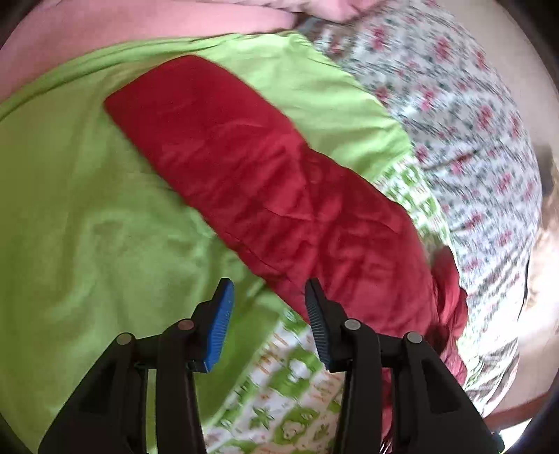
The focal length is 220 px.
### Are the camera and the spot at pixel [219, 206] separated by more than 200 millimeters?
no

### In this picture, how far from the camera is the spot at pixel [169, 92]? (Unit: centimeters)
12.6 centimeters

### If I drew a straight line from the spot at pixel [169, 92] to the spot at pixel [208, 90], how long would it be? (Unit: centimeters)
3.0 centimeters

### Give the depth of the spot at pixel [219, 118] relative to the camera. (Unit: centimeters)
13.6 centimeters

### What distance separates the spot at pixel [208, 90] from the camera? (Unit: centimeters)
13.6 centimeters

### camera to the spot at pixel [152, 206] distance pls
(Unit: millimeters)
123 millimeters

